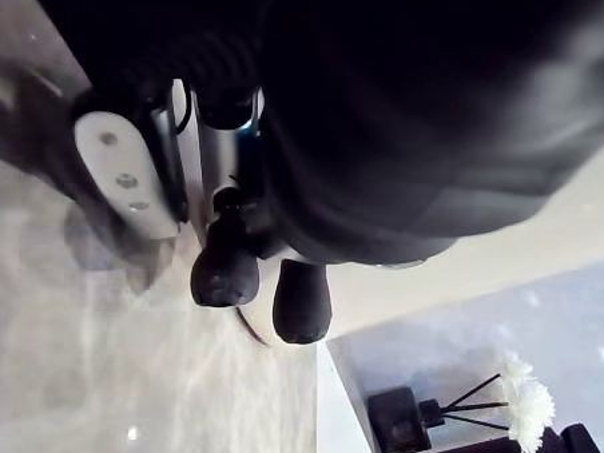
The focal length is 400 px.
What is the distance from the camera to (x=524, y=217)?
2.74 inches

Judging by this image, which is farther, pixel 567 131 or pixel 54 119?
pixel 54 119

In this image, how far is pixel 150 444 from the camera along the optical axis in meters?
0.090

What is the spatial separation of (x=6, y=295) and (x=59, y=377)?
18 millimetres

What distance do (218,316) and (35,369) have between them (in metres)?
0.073

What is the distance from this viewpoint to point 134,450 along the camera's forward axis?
0.279ft

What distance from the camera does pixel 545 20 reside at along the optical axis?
0.137 ft

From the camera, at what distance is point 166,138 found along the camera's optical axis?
0.305 ft

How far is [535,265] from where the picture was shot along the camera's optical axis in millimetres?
135

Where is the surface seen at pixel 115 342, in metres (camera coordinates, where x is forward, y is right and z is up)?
(0.086, -0.042, -0.026)

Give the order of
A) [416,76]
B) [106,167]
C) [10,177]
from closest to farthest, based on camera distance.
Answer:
[416,76]
[10,177]
[106,167]

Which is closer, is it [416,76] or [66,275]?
[416,76]

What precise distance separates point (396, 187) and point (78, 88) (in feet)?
0.244

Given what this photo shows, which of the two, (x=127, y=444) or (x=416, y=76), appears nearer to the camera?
(x=416, y=76)

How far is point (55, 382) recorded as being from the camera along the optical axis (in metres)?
0.069

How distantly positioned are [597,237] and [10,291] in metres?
0.159

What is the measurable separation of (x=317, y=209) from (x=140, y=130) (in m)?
0.043

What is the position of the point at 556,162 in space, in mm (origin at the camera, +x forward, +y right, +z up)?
(56, 34, 8)

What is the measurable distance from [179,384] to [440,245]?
79 mm

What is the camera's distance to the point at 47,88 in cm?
8.1

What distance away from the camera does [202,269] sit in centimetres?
9.8

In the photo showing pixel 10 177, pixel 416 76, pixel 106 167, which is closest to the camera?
pixel 416 76

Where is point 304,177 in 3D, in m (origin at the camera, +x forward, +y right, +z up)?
(0.064, 0.000, 0.007)
